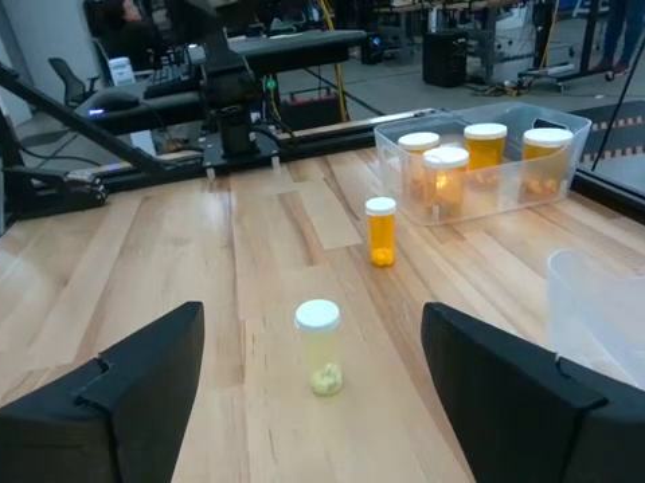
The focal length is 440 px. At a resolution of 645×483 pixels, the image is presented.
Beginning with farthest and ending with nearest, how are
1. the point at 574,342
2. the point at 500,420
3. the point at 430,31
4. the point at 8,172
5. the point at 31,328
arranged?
the point at 430,31 > the point at 8,172 > the point at 31,328 > the point at 574,342 > the point at 500,420

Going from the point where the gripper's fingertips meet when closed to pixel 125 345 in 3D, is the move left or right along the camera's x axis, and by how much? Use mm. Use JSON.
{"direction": "left", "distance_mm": 35}

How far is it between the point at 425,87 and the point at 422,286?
450.2 centimetres

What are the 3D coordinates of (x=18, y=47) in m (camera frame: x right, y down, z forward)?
(-3.217, -2.059, 4.344)

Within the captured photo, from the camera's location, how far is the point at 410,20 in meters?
5.612

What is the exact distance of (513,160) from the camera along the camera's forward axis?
58.7 cm

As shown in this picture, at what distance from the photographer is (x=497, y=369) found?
81mm

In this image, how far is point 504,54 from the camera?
13.984ft

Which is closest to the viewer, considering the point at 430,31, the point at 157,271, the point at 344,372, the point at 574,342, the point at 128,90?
the point at 574,342

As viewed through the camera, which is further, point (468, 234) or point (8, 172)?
point (8, 172)

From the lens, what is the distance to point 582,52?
12.988ft

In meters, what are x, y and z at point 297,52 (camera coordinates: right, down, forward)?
(-0.063, -0.460, 1.076)

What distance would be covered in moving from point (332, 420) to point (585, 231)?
12.57 inches

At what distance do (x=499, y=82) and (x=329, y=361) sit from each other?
4.533 m

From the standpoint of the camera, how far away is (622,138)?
2914 millimetres

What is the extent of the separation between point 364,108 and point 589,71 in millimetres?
1905

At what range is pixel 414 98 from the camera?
4148 millimetres

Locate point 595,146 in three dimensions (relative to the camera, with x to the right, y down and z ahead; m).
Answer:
(1.609, -0.560, 2.771)

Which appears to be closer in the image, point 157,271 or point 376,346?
point 376,346

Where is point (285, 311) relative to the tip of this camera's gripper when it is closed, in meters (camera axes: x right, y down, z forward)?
(-0.032, 0.041, 0.267)

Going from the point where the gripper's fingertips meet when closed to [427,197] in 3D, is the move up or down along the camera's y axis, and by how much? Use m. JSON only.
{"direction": "up", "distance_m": 0.064}

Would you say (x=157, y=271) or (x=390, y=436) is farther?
(x=157, y=271)

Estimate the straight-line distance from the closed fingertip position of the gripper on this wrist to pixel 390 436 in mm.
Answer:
189

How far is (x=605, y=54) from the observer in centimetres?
400.3

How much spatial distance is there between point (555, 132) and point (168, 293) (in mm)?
434

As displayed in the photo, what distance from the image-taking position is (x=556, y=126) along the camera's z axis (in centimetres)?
51.7

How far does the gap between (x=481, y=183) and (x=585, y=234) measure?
0.104 meters
